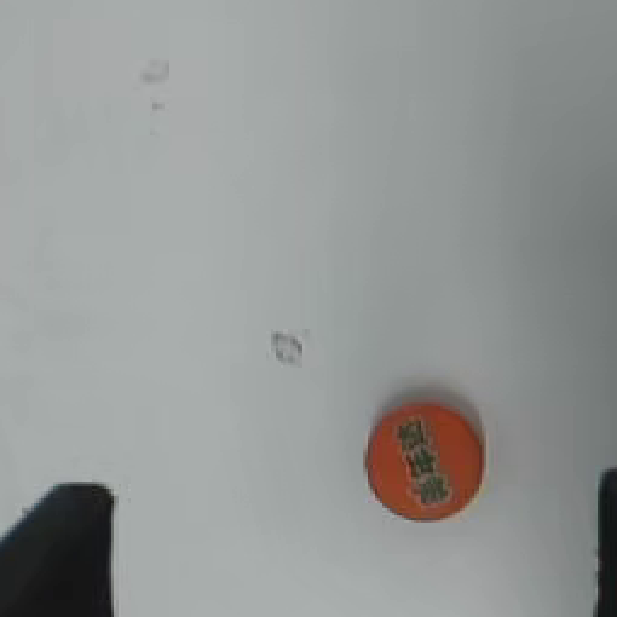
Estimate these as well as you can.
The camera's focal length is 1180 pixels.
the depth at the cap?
approx. 27.5 cm
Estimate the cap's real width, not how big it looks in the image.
approx. 2.8 cm
